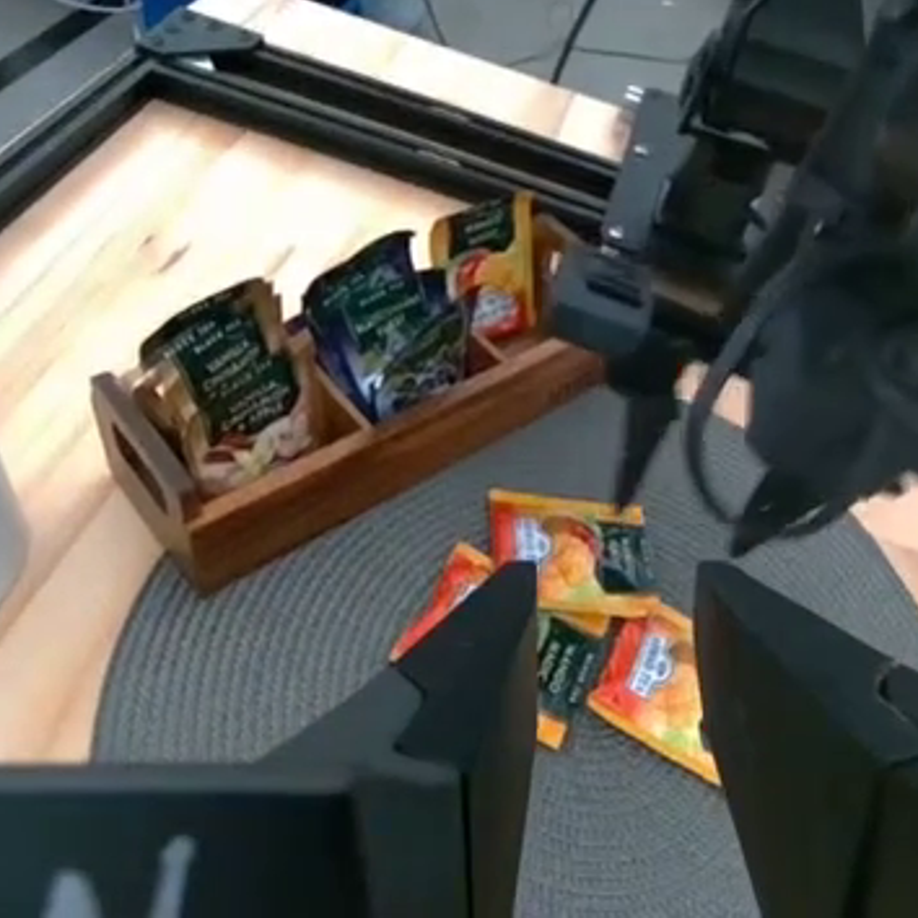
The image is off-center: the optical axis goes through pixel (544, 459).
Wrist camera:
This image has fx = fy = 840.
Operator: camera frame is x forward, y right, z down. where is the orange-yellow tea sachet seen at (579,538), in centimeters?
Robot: 39.3, 1.7, 3.7
